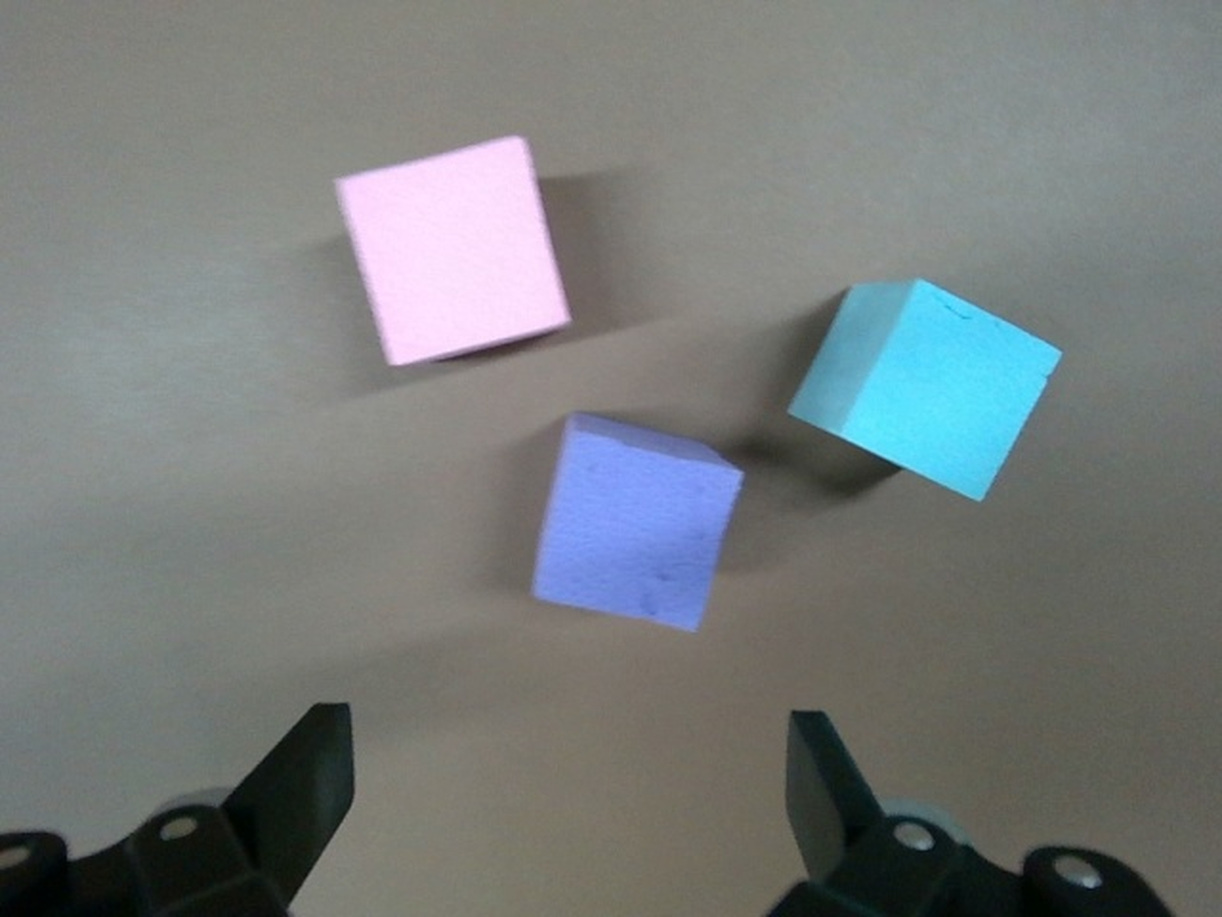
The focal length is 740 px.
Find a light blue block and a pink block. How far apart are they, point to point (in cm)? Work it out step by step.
Light blue block: pixel (919, 377), depth ≈ 25.1 cm
Pink block: pixel (447, 230), depth ≈ 23.2 cm
Difference across the image ≈ 16.2 cm
Depth difference = 25.1 − 23.2 = 1.9 cm
Total distance = √(difference across the image² + depth difference²) = √(16.2² + 1.9²) = 16.3 cm
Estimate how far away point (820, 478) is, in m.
0.318
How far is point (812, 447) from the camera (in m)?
0.315
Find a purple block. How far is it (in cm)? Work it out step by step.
Position in the image: (642, 497)
Edges: (550, 503), (720, 541)
Apparent size = √((720 − 550)² + (541 − 503)²) = 174 px
Real size ≈ 5.9 cm
Distance from the camera = focal length × real size / apparent size = 740 × 5.9 / 174 = 25.1 cm
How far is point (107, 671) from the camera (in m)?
0.315
